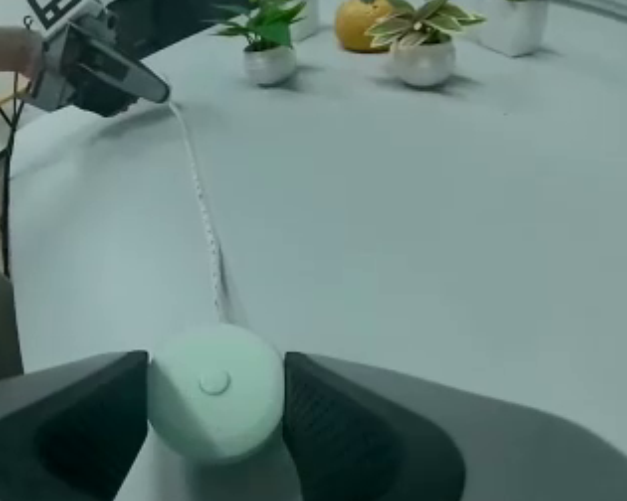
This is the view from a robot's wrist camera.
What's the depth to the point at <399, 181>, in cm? Approximately 19.6 cm
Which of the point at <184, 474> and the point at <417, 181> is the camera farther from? The point at <417, 181>
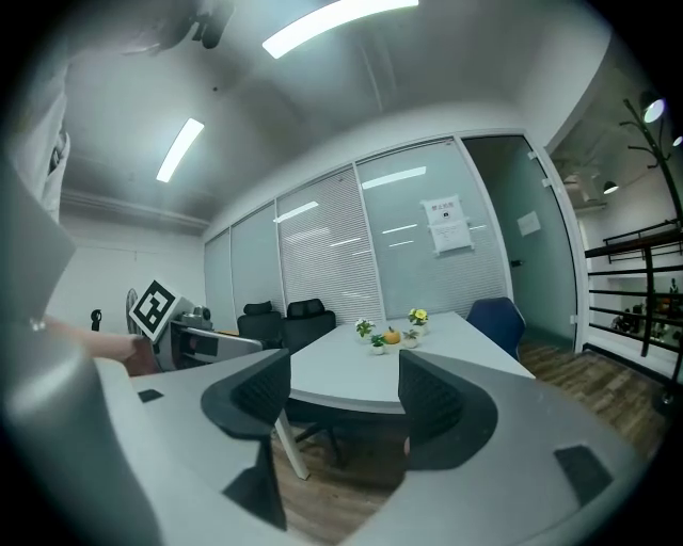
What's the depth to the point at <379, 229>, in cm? Approximately 145.3 cm
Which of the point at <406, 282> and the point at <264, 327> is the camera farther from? The point at <264, 327>
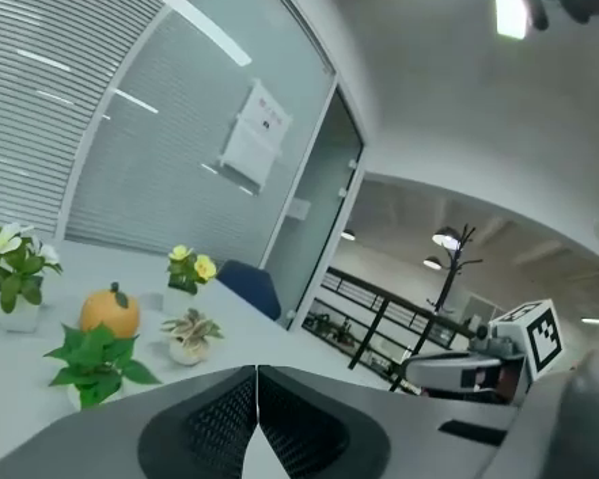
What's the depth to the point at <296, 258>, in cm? Approximately 227.3 cm
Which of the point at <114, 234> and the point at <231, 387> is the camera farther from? The point at <114, 234>
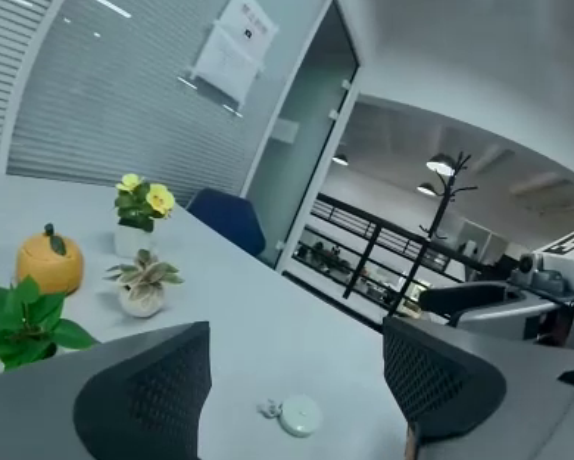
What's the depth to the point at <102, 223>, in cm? Approximately 44.8 cm
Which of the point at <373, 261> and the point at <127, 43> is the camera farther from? The point at <373, 261>
